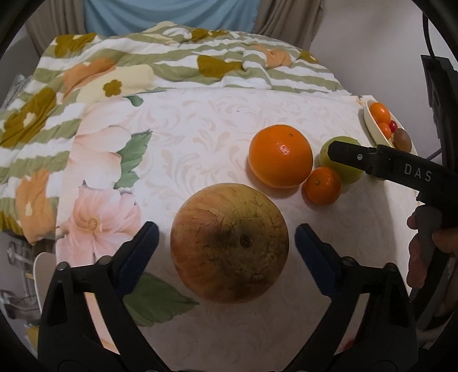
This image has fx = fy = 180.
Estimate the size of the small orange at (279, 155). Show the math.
Actual size ~ 5.3 cm
Endpoints: (270, 126), (290, 187)
Size in the image = sqrt((290 - 270)**2 + (187 - 126)**2) = 64 px
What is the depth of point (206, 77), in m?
0.533
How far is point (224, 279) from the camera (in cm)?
6.9
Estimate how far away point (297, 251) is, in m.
0.136
